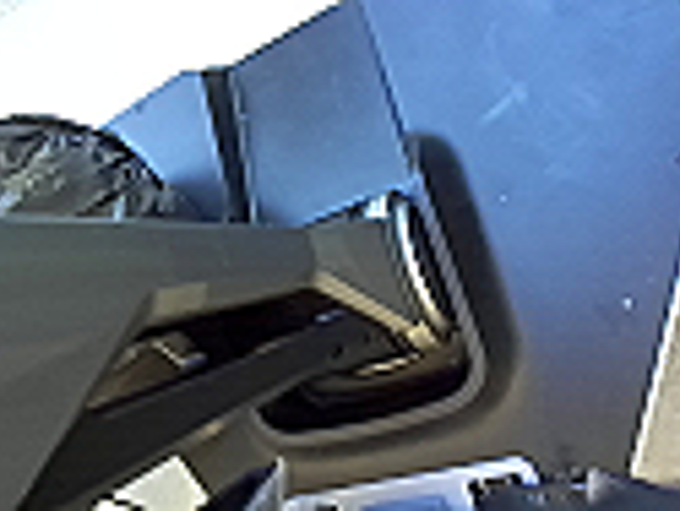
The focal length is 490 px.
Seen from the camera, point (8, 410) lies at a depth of 11.3 cm.
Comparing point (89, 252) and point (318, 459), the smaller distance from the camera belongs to point (89, 252).
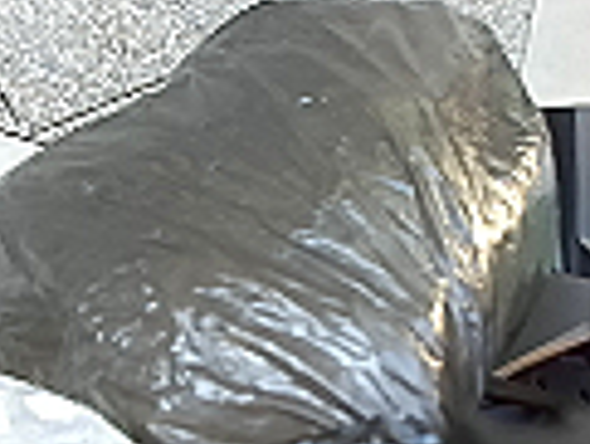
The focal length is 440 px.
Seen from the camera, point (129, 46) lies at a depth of 77.0 cm.
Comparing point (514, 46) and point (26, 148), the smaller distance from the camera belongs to point (26, 148).
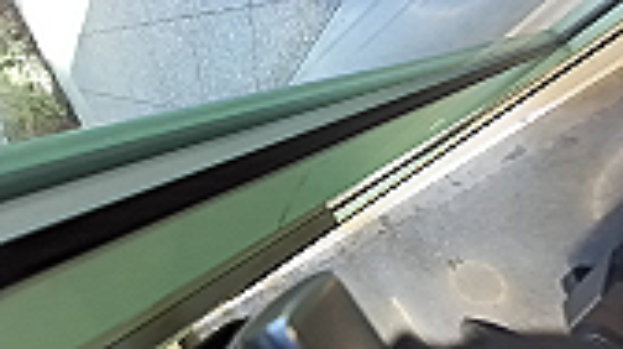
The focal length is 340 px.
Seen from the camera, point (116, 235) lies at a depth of 14.1 cm.
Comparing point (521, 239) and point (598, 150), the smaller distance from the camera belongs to point (598, 150).
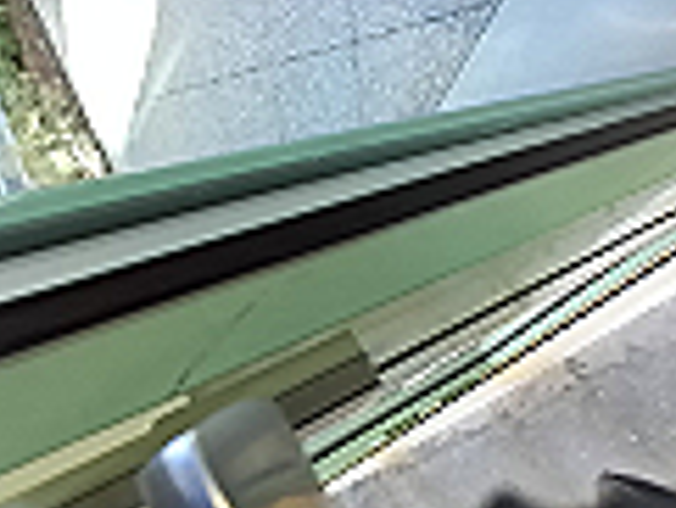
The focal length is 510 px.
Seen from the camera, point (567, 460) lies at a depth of 127.0 cm.
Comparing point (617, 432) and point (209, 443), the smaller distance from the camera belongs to point (209, 443).
